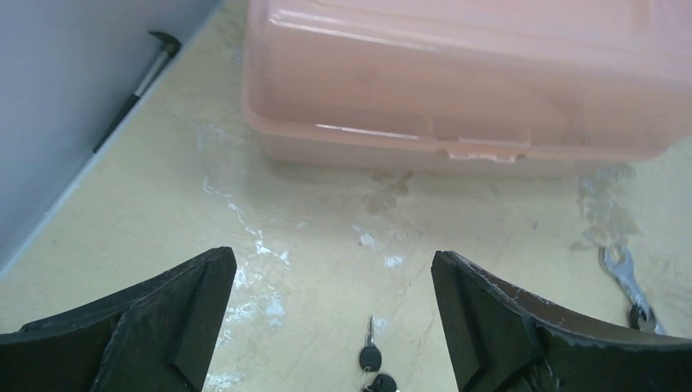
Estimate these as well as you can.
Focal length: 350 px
What's the distance from my viewpoint to pixel (485, 224)?
a: 5.6in
b: 28.7in
c: 16.7in
d: 9.7in
c
I'm wondering how far pixel (387, 125) is from pixel (79, 111).
a: 12.2in
b: 21.1in
a
How far back from the lens is pixel (387, 125)?
a: 11.3in
b: 2.2in
c: 6.6in
d: 3.8in
a
If you stretched a string from pixel (503, 251) straight to pixel (92, 164), how long would it be?
a: 29.2in
b: 46.6in
c: 18.3in
c
Depth of pixel (79, 111) from the viewer?
a: 9.6in
b: 13.7in
c: 6.8in
b
Can you tell how far pixel (632, 267) is from the camera?
a: 17.3in
b: 1.8in
c: 8.2in
d: 3.9in
a
distance camera pixel (503, 251)
a: 9.0in
b: 16.5in
b
